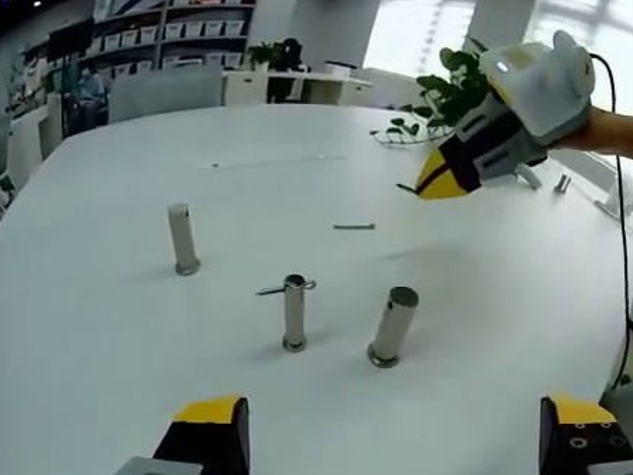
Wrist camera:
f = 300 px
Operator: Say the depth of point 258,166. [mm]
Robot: ~505mm.
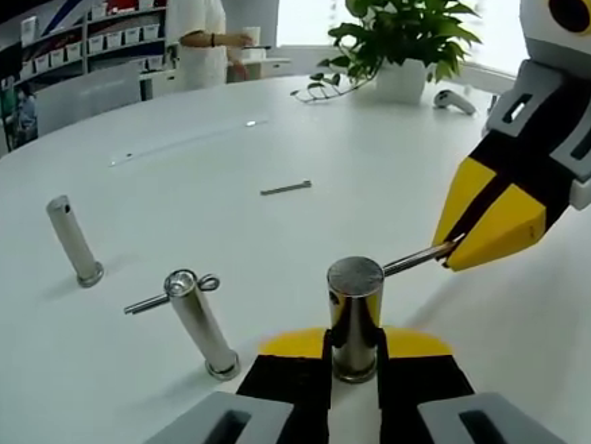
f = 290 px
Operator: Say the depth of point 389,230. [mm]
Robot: ~224mm.
